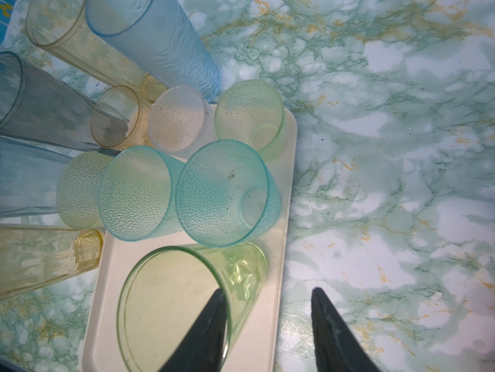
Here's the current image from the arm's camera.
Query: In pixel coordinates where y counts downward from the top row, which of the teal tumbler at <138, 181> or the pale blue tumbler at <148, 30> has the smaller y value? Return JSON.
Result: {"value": "the pale blue tumbler"}
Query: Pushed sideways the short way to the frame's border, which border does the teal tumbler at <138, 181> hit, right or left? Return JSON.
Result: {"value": "left"}
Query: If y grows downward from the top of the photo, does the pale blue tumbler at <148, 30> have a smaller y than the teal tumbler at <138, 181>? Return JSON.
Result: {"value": "yes"}
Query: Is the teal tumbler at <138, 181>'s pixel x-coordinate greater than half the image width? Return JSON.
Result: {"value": "no"}
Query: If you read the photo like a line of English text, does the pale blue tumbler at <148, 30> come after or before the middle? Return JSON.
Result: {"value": "before"}
